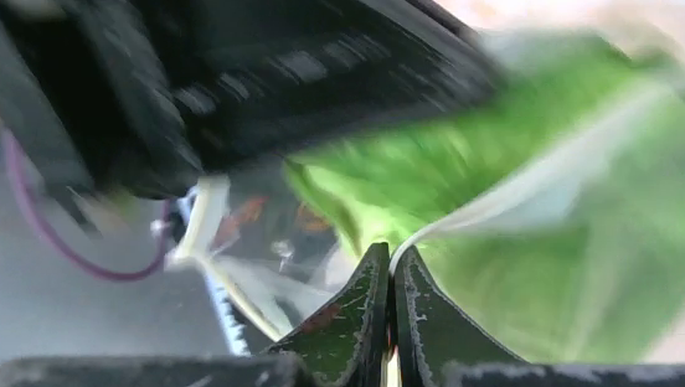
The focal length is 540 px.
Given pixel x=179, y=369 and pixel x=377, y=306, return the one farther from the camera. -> pixel x=377, y=306
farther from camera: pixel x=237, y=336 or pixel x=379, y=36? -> pixel x=237, y=336
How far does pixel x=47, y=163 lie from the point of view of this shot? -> 0.112 meters
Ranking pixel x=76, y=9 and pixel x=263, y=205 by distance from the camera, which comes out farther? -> pixel x=263, y=205
